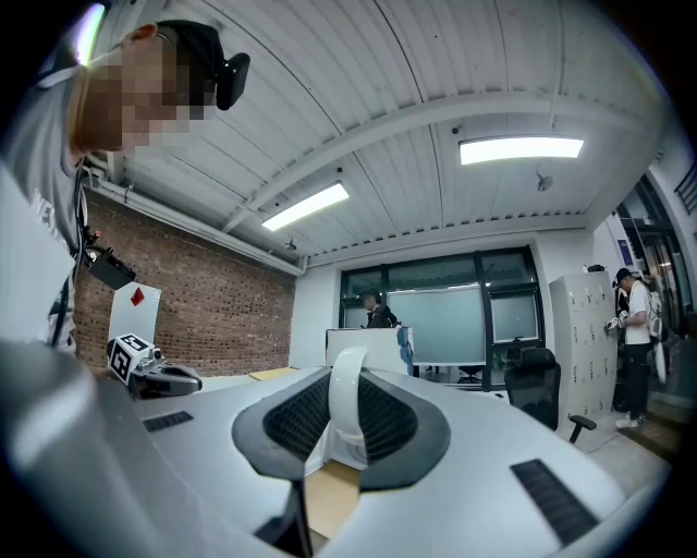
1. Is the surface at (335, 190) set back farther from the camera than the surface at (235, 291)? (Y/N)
N.
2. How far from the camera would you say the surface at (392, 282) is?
3.17 m.
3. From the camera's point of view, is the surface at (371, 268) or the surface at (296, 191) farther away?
The surface at (371, 268).
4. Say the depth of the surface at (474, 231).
2.14 m.
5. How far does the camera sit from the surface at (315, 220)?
2.46 m.
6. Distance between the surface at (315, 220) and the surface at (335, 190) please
1.10 m.
